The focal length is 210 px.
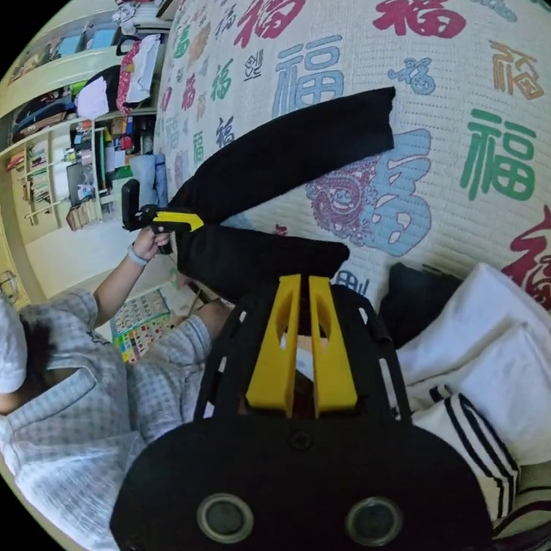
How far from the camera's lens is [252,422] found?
1.92 inches

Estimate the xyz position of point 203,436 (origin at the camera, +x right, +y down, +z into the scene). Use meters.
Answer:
(-0.022, 0.043, 0.045)

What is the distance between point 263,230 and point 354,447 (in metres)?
0.409

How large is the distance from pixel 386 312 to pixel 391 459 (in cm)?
24.9

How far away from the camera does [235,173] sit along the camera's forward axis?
1.284ft

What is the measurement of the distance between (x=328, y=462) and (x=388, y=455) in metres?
0.016

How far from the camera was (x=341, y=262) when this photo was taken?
30.1cm

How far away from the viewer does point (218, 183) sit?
44.1 centimetres

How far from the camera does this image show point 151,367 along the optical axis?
449mm

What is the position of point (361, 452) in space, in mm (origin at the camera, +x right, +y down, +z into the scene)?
(20, 45, 37)

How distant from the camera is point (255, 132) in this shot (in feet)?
1.041

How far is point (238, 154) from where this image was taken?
36.3cm

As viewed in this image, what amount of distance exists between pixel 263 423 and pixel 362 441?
27 mm

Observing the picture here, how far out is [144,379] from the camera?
40.6cm

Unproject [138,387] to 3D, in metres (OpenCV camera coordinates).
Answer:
(-0.324, 0.246, 0.381)

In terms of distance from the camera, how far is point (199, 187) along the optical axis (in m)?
0.498
